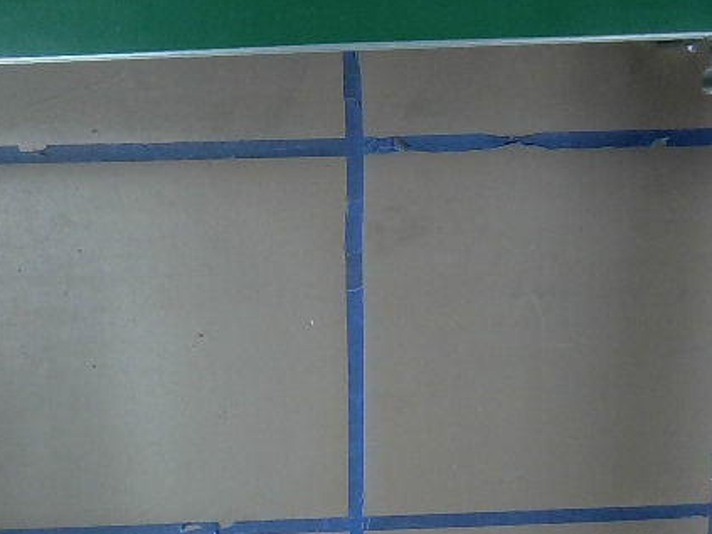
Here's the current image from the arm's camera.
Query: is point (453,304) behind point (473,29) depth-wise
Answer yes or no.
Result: yes
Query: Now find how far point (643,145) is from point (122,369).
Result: about 336 millimetres
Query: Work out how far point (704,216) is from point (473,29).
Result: about 201 millimetres
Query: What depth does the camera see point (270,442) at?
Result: about 483 millimetres
